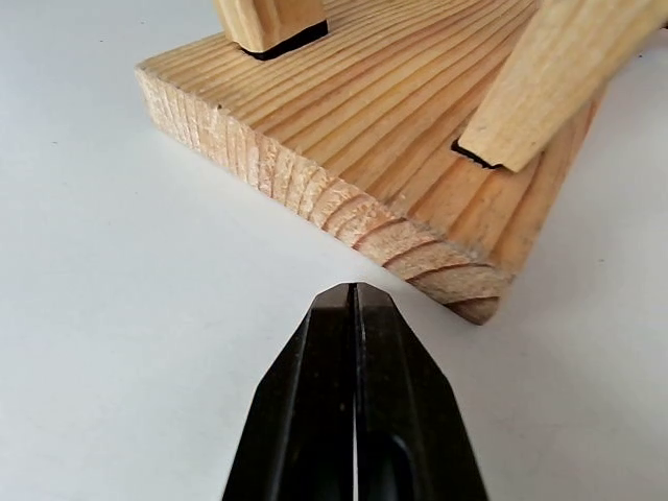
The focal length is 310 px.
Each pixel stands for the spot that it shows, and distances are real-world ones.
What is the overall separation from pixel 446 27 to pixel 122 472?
235 millimetres

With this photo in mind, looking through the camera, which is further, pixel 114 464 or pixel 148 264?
pixel 148 264

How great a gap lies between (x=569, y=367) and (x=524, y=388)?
17 mm

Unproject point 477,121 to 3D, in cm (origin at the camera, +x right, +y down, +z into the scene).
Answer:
(4.1, -4.7, 10.0)

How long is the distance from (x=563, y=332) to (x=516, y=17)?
8.04 inches

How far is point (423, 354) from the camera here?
6.5 cm

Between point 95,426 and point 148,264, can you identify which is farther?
point 148,264

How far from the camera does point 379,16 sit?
6.94 inches

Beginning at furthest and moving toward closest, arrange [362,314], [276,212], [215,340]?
[276,212], [215,340], [362,314]

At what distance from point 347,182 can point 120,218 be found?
8.7 centimetres

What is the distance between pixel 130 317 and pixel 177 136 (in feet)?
0.282

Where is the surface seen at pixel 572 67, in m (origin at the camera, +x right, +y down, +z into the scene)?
(0.054, -0.049, 0.075)

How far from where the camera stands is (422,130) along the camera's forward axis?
4.61 inches

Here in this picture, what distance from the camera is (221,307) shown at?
0.335 ft

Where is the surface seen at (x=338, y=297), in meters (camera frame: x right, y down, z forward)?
(-0.002, 0.007, 0.081)

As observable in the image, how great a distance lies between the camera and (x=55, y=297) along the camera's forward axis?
0.330ft

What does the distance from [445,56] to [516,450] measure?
0.166 m

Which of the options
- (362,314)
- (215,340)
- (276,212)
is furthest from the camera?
(276,212)

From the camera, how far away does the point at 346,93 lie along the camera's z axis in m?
0.128

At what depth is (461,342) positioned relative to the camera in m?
0.100

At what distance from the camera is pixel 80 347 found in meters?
0.093

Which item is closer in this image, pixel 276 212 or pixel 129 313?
pixel 129 313

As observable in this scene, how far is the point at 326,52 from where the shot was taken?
14.8cm
